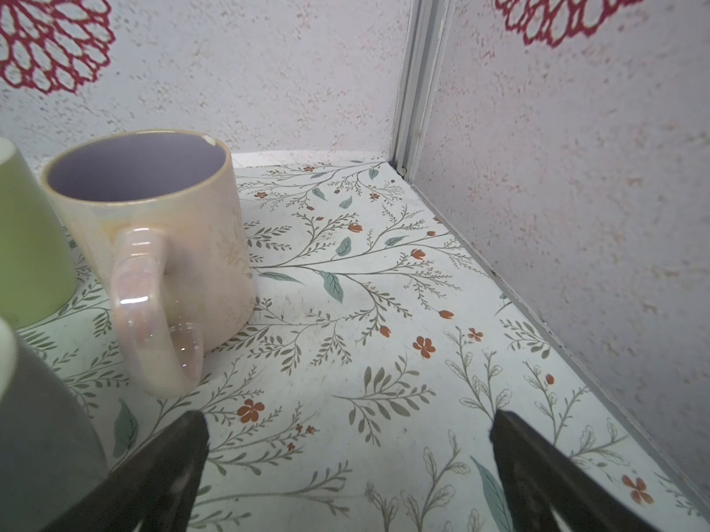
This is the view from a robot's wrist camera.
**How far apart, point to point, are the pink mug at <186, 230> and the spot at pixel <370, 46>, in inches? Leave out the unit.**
16.0

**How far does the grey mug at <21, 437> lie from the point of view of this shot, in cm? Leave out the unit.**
9.1

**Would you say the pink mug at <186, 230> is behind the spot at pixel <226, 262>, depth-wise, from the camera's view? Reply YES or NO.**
NO

